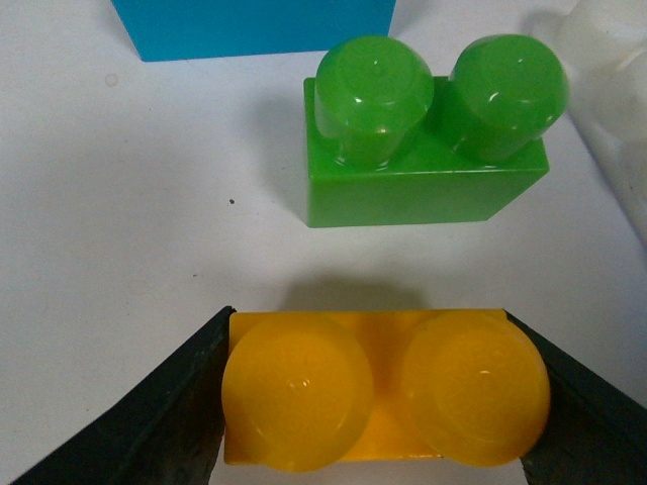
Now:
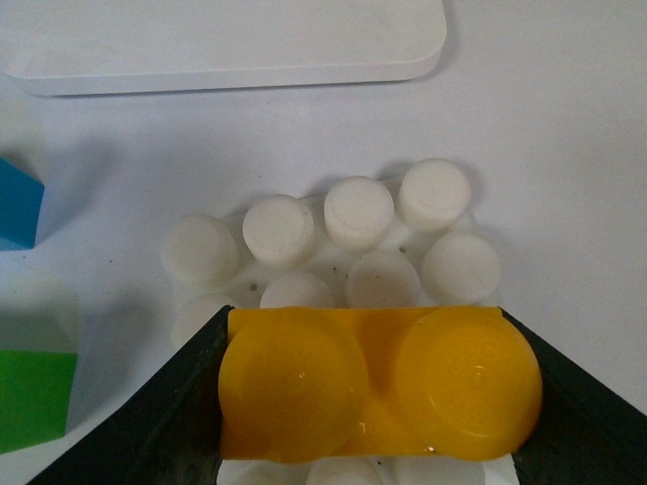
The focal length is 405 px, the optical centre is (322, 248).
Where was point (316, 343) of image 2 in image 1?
moved
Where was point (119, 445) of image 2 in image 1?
on the gripper
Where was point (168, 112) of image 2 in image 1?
out of view
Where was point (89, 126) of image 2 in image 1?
out of view
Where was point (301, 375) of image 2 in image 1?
moved
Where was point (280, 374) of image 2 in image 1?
moved
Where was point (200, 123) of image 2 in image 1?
out of view
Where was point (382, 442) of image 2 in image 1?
moved
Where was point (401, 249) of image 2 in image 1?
out of view
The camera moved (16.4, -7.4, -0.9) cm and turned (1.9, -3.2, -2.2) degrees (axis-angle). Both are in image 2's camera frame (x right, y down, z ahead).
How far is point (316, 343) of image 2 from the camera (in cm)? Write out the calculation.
Same point in image 1: it moved, so can't triangulate
Estimated depth ≈ 6.9 cm
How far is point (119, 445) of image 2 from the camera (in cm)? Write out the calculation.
Same point in image 1: it moves with the camera, so can't triangulate
Estimated depth ≈ 5.9 cm
